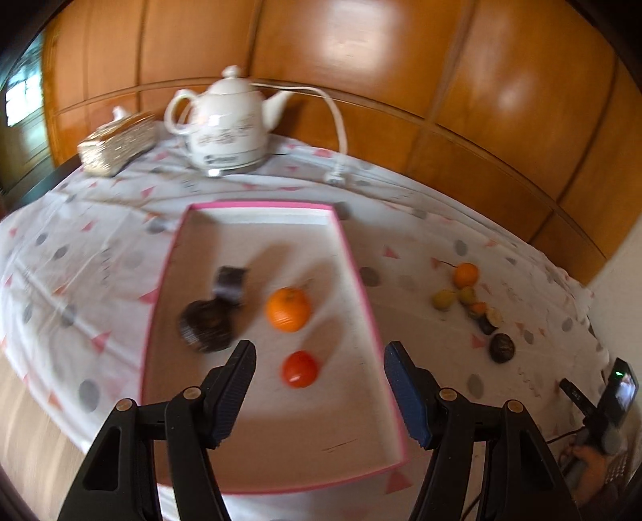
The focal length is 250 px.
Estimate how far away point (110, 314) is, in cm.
18.1
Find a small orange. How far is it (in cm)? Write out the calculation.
Pixel: (288, 308)
Edges: (278, 289), (298, 330)
Span in the image = sqrt((298 - 278)**2 + (330 - 289)**2) = 46 px
Actual span ~ 3.8 cm
Depth = focal length * actual span / span in the image = 250 * 3.8 / 46 = 20.7 cm
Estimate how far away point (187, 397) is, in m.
0.07
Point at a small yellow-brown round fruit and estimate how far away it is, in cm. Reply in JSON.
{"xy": [442, 299], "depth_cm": 27.1}
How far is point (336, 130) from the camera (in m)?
0.42
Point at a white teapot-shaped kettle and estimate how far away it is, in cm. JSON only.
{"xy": [228, 127], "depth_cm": 31.4}
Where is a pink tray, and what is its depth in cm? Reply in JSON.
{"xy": [333, 431], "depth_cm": 16.4}
